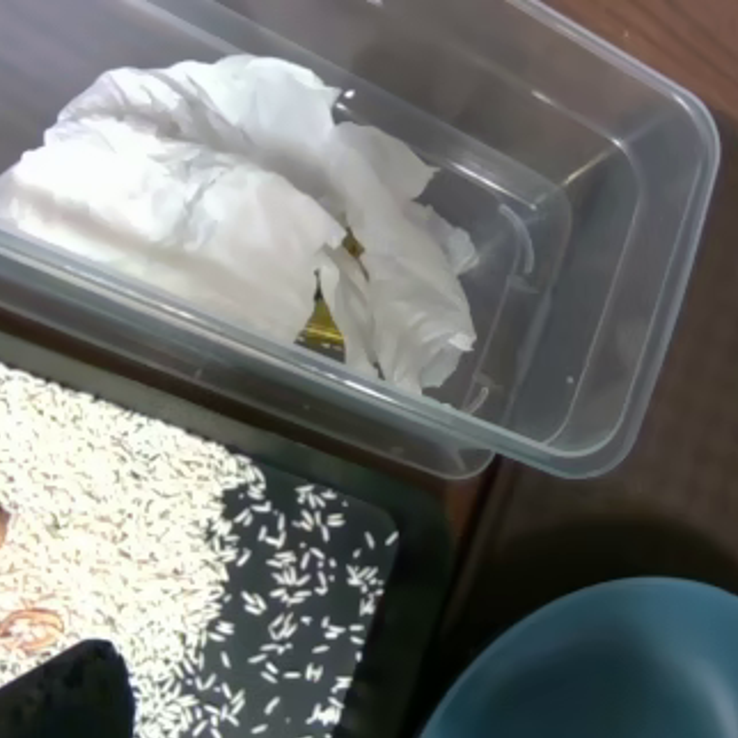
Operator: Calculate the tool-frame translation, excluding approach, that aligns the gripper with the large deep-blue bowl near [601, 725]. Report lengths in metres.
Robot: Move the gripper 0.067 metres right and 0.188 metres down.
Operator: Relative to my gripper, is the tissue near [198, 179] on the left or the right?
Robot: Confirmed: left.
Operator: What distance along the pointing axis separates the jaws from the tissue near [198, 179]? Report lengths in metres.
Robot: Looks like 0.158 metres.
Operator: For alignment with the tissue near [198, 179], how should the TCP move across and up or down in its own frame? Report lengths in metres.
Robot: The alignment correction needed for the tissue near [198, 179] in the tool frame is 0.073 metres left and 0.038 metres up.
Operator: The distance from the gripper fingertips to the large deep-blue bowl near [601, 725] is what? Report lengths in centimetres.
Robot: I estimate 25.3 centimetres.
